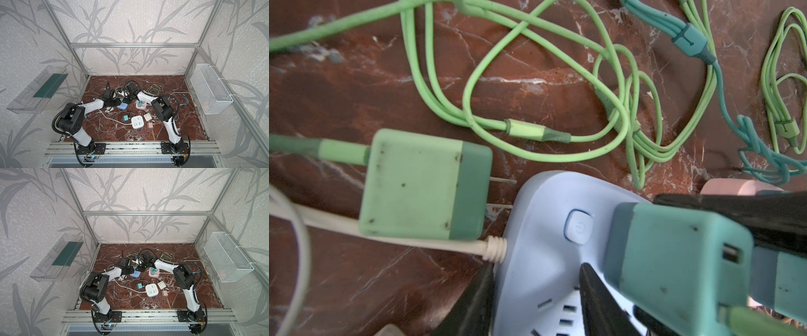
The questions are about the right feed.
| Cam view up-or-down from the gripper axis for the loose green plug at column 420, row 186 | up |
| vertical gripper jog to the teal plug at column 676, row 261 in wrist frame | up: 1 inch |
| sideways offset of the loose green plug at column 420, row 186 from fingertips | left: 2 inches |
